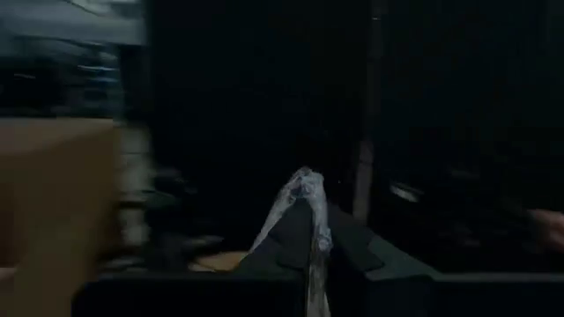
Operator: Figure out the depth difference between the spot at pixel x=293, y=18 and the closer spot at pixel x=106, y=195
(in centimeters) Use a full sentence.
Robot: Along the optical axis, the spot at pixel x=293, y=18 is offset behind the spot at pixel x=106, y=195 by 24.3 centimeters.
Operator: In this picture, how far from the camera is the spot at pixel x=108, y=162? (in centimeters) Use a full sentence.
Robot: Relative to the camera, the spot at pixel x=108, y=162 sits at a depth of 41.5 centimeters.
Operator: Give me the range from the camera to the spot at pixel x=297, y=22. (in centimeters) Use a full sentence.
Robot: Measured from the camera, the spot at pixel x=297, y=22 is 65.0 centimeters away.
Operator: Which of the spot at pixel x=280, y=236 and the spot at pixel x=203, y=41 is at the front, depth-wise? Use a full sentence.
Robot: Comparing the spot at pixel x=280, y=236 with the spot at pixel x=203, y=41, the nearer to the camera is the spot at pixel x=280, y=236.
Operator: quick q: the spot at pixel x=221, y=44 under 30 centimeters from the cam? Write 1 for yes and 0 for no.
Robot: 0
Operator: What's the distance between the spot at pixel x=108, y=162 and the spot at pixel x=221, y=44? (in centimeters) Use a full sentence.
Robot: Measured point to point, the spot at pixel x=108, y=162 and the spot at pixel x=221, y=44 are 36.5 centimeters apart.
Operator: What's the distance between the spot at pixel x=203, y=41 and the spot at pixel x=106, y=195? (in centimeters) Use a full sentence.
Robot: The Euclidean distance from the spot at pixel x=203, y=41 to the spot at pixel x=106, y=195 measures 39.7 centimeters.
